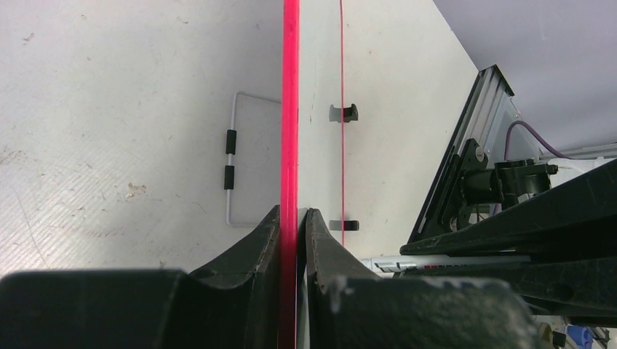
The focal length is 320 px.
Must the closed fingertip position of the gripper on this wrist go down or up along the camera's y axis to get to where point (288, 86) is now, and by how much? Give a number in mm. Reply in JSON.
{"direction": "up", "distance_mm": 51}

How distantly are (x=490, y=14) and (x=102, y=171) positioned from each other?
708 millimetres

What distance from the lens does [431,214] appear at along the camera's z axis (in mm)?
529

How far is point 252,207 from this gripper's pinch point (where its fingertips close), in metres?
0.22

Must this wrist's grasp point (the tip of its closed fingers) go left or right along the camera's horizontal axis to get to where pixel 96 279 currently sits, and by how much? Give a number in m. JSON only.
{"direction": "left", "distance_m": 0.018}

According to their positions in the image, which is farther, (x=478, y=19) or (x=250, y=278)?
(x=478, y=19)

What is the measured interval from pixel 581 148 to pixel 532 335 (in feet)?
3.15

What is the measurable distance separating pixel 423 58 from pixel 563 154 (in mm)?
484

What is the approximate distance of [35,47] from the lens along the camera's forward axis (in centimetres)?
26.5

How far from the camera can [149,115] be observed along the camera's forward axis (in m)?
0.31

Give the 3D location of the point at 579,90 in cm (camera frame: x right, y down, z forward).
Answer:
(56.7, -18.3, 64.6)

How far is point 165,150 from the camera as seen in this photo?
0.32 metres

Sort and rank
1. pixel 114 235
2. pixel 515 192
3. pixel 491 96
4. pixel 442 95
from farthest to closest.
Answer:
pixel 491 96, pixel 442 95, pixel 515 192, pixel 114 235

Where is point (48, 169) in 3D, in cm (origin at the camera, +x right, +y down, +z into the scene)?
(-21.8, -0.7, 26.3)

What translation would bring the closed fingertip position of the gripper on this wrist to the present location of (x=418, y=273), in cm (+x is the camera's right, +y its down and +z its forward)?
(7.2, 4.0, 3.9)

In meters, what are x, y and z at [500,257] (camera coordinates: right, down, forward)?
(0.105, 0.043, 0.170)

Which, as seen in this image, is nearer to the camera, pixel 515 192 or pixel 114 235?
pixel 114 235

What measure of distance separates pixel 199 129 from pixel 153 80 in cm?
6.4

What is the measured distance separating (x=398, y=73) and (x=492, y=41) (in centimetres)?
29.2

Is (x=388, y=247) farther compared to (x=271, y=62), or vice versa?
(x=388, y=247)

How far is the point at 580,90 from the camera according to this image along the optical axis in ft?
2.12

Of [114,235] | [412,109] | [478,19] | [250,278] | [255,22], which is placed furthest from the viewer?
[478,19]

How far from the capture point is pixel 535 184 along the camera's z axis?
453 mm

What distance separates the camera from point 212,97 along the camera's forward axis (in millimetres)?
345

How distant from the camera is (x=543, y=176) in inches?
17.57

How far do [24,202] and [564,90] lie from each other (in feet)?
2.96

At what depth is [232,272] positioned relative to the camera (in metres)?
0.07
